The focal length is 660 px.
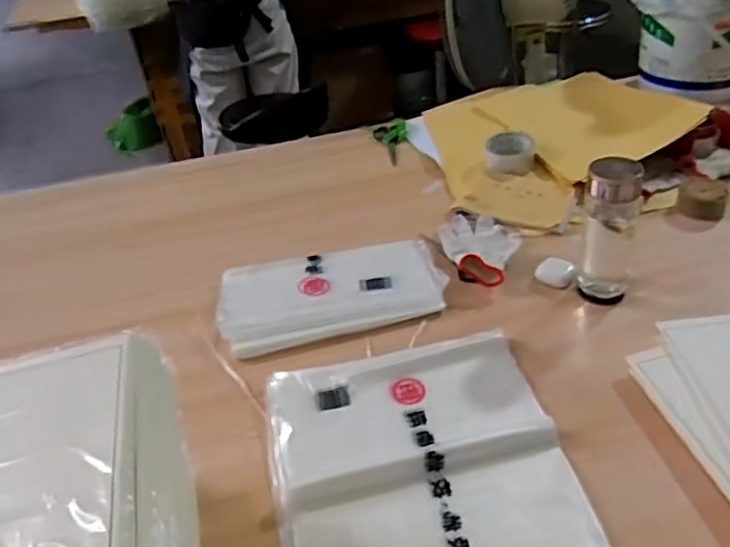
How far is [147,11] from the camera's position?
7.851ft

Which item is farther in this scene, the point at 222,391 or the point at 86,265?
the point at 86,265

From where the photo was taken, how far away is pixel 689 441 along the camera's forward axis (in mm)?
659

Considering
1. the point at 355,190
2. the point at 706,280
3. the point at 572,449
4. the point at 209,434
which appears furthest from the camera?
the point at 355,190

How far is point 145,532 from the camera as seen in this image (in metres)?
0.42

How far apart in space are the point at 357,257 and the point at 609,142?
0.51m

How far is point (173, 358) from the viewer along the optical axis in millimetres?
872

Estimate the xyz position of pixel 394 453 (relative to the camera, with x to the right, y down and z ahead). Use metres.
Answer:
(0.031, 0.194, 0.704)

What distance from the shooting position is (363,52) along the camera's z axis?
2.79m

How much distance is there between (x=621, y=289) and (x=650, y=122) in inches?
16.16

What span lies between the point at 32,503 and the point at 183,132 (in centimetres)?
247.3

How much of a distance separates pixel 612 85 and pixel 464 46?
382 millimetres

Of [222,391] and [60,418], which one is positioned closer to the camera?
[60,418]

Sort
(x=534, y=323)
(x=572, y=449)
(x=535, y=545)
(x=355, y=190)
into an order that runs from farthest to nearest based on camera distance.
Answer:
(x=355, y=190) → (x=534, y=323) → (x=572, y=449) → (x=535, y=545)

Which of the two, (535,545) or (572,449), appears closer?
(535,545)

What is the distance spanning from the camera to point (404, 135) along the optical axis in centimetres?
133.2

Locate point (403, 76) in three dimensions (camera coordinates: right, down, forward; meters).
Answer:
(0.168, -0.856, 2.845)

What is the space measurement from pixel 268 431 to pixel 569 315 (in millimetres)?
412

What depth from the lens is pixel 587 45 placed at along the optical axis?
2.57 m

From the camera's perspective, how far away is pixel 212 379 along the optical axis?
32.79 inches

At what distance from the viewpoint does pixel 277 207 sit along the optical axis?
1.28m

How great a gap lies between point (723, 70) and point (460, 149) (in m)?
0.54

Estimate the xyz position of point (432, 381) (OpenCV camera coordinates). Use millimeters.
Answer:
(81, 129, 782)
